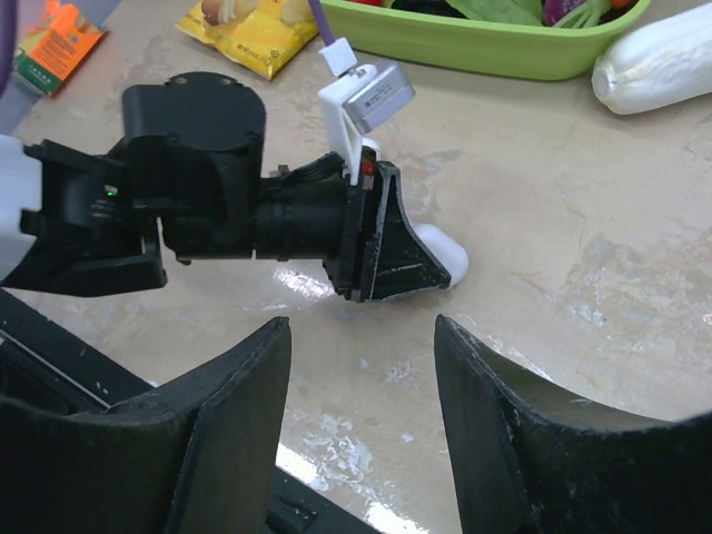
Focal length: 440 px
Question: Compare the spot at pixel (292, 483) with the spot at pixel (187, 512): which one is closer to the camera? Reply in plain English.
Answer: Measured from the camera, the closer of the spot at pixel (292, 483) and the spot at pixel (187, 512) is the spot at pixel (187, 512).

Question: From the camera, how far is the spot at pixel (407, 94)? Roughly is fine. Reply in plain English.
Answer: From the look of it, the spot at pixel (407, 94) is 26 centimetres from the camera.

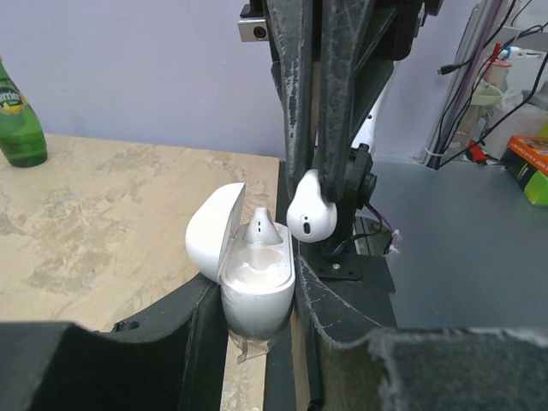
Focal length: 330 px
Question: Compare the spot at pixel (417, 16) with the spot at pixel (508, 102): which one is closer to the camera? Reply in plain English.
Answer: Measured from the camera, the closer of the spot at pixel (417, 16) and the spot at pixel (508, 102) is the spot at pixel (417, 16).

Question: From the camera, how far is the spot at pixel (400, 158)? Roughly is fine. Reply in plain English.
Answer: From the look of it, the spot at pixel (400, 158) is 74 centimetres from the camera.

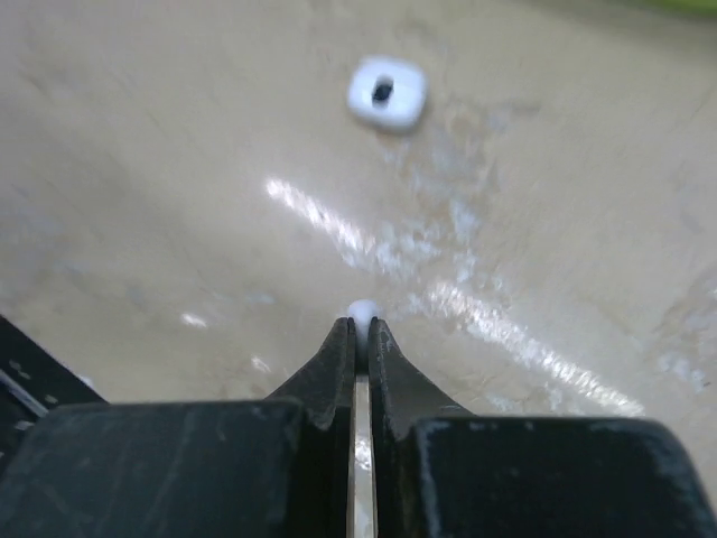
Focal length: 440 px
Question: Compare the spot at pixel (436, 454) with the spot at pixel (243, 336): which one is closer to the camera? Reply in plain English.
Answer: Measured from the camera, the closer of the spot at pixel (436, 454) and the spot at pixel (243, 336) is the spot at pixel (436, 454).

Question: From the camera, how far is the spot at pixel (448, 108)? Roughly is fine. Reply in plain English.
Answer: From the look of it, the spot at pixel (448, 108) is 31 centimetres from the camera.

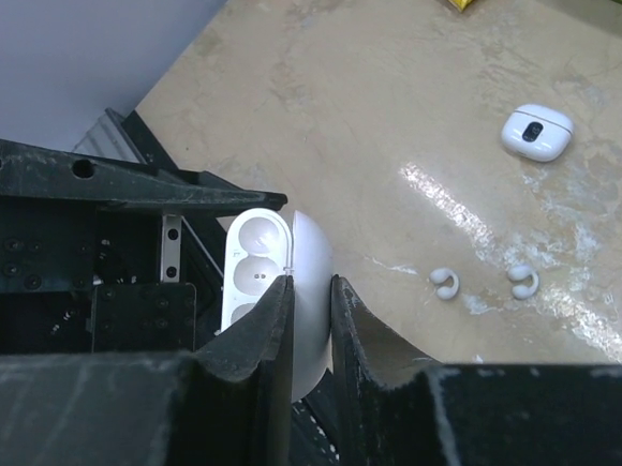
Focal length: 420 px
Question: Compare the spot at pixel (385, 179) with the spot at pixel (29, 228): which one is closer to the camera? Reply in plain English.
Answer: Measured from the camera, the closer of the spot at pixel (385, 179) and the spot at pixel (29, 228) is the spot at pixel (29, 228).

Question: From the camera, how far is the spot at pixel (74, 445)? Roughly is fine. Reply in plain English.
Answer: From the look of it, the spot at pixel (74, 445) is 3 centimetres from the camera.

